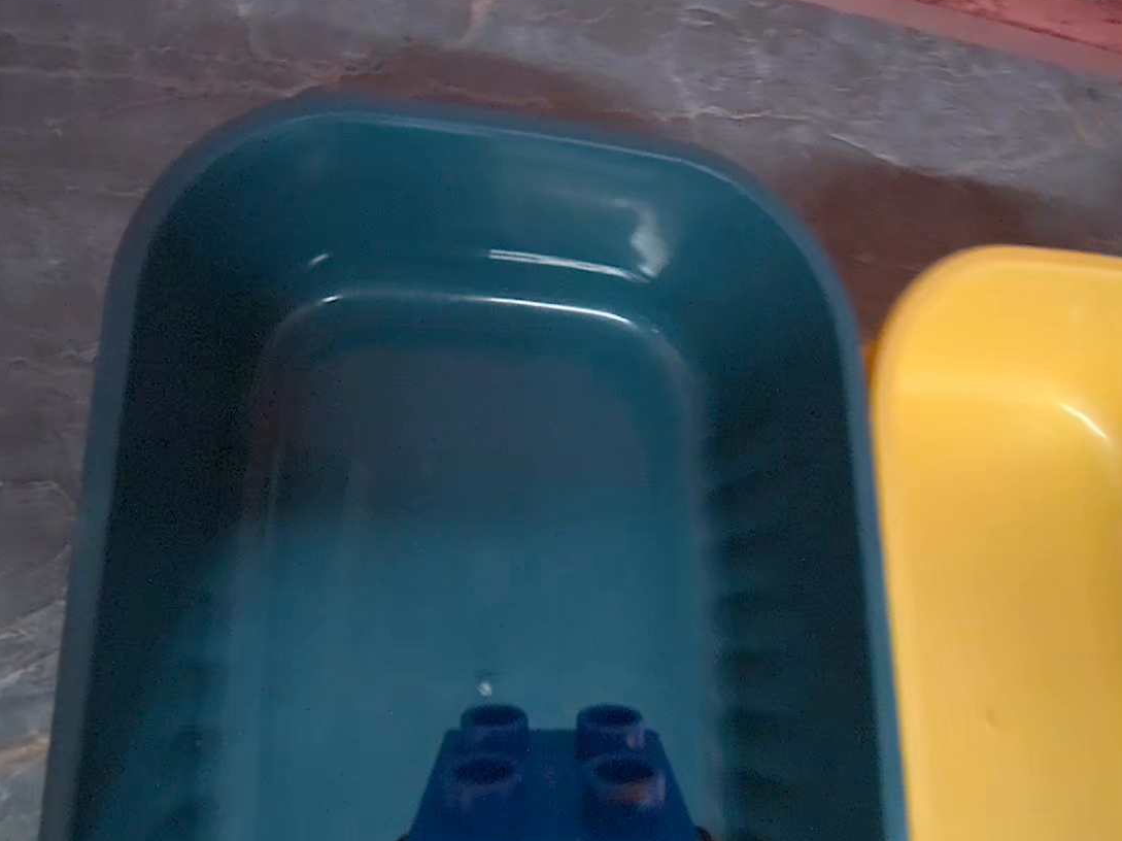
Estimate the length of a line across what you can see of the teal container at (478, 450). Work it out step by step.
Physical size ≈ 16.3 cm
Edges: (69, 598), (883, 598)
Size in pixels = 883 − 69 = 814 px
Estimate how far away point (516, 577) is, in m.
0.20
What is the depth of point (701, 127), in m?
0.25
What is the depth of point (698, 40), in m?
0.26
